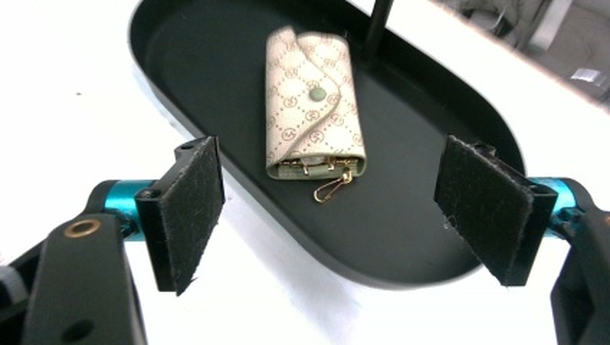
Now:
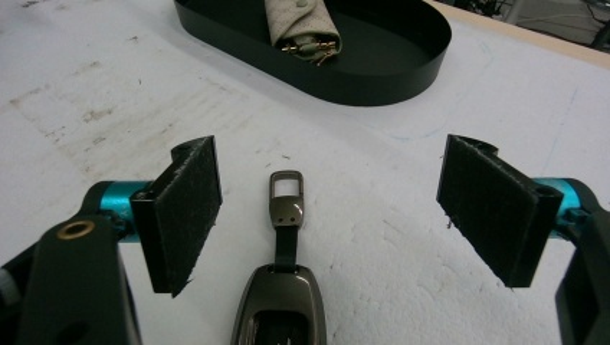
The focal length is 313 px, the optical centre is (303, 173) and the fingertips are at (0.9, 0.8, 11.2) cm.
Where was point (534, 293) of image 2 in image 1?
out of view
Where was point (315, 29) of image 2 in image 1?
[332, 150]
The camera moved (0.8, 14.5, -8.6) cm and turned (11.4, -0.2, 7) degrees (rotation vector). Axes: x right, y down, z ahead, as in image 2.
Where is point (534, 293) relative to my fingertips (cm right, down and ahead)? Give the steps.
In image 1: out of view, so can't triangulate
Depth by eye ≈ 16.0 cm
Right of the camera = (x - centre x) * depth / focal length = (534 - 303) * 16.0 / 313 = 11.8 cm
Down from the camera = (y - centre y) * depth / focal length = (293 - 173) * 16.0 / 313 = 6.1 cm
Offset = (right, down, depth) - fingertips = (11.8, 6.1, 16.0) - (0.9, 0.8, 11.2) = (10.9, 5.3, 4.8) cm
Between the fingers? no
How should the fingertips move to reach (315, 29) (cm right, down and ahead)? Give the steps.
In image 1: (332, 150)
Lens distortion: small
With the camera's turn undone = (332, 150) rotated by (-11.4, 0.2, -7) degrees = (334, 209)
Parallax in y = 209 - 29 = 180 px
Pixels from centre = 209 - 173 = 36 px
Depth = (focal length * move down - pixels from centre * move ahead) / parallax = (313 * 14.5 - 36 * (-8.6)) / 180 = (4538.5 - (-309.6)) / 180 = 4848.1 / 180 = 26.9 cm
Right of the camera = (x - centre x) * depth / focal length = (315 - 303) * 26.9 / 313 = 1.0 cm
Down from the camera = (y - centre y) * depth / focal length = (29 - 173) * 26.9 / 313 = -12.4 cm
Offset = (right, down, depth) - fingertips = (1.0, -12.4, 26.9) - (0.9, 0.8, 11.2) = (0.1, -13.2, 15.7) cm
Between the fingers? no
